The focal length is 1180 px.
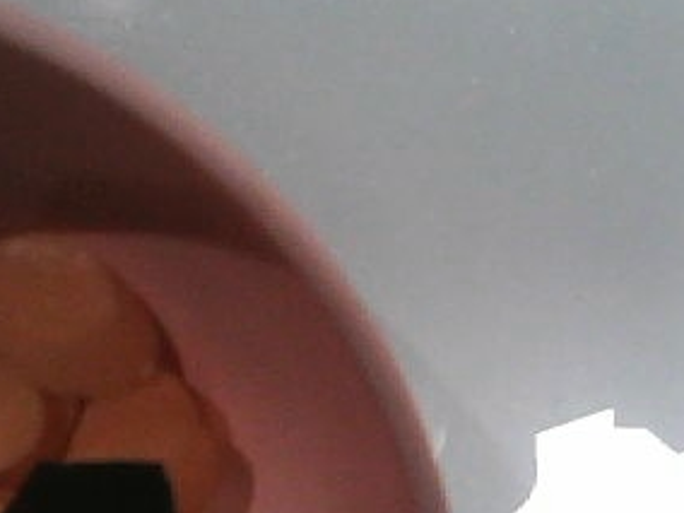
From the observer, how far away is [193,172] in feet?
0.540

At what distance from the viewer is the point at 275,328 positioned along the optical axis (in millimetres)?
166

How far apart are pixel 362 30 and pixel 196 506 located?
0.231 feet

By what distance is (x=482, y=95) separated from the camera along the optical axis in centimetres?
16.9

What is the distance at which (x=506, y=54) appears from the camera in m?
0.167

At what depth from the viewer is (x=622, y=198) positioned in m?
0.169

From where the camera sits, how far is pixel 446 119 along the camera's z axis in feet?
0.556

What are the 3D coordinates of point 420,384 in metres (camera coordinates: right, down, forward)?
(0.012, 0.019, 0.176)

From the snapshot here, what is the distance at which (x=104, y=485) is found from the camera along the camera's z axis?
10.6 centimetres

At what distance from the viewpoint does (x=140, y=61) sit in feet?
0.562

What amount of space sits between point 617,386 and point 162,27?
0.084m

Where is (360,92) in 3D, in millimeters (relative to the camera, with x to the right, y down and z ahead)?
(3, -24, 170)

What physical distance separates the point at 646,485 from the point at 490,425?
0.083ft

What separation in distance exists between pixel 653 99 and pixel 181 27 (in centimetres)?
6.9

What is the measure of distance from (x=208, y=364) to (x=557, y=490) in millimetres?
55

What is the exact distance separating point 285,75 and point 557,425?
0.065 m

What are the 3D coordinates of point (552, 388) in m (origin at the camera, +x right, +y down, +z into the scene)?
(0.031, 0.020, 0.174)

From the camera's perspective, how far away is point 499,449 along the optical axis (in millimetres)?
176
